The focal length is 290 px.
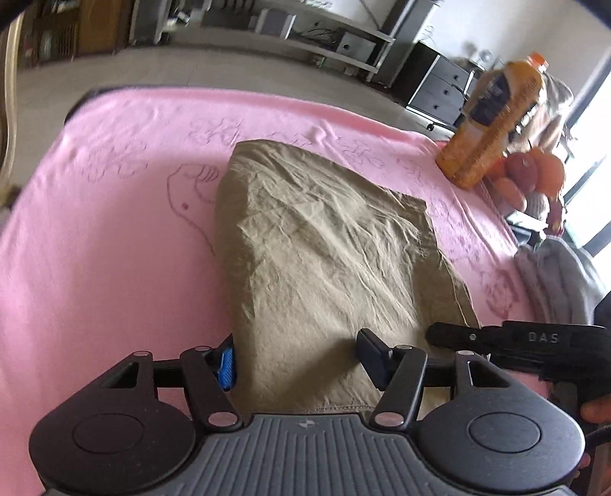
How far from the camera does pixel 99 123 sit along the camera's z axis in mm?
233

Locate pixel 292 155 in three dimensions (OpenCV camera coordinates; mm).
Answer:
(-13, -96, 223)

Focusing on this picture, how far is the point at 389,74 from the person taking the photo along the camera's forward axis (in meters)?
1.79

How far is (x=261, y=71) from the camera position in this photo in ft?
4.60

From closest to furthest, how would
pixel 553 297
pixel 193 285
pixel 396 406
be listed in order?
pixel 396 406 → pixel 193 285 → pixel 553 297

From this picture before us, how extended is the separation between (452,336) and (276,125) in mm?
310

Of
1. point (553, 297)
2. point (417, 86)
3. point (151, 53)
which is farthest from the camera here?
point (417, 86)

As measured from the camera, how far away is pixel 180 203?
214 millimetres

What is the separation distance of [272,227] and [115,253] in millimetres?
116

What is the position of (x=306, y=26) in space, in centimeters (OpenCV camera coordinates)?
(-1.4, -177.5, 149.4)

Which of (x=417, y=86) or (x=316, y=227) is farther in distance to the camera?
(x=417, y=86)

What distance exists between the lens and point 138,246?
180 mm

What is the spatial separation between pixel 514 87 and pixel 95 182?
531mm

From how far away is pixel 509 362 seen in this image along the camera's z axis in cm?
17.3

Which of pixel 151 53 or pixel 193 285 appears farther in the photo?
pixel 151 53

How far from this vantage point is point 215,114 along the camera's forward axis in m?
0.30

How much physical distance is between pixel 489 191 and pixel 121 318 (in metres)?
0.56

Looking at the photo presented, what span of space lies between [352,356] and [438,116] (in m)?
2.45

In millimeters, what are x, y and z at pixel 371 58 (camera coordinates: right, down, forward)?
(475, -1599, 1669)

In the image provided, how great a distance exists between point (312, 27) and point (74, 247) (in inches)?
87.54

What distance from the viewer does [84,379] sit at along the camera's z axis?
12.0 cm

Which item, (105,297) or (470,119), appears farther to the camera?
(470,119)

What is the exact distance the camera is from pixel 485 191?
435 millimetres
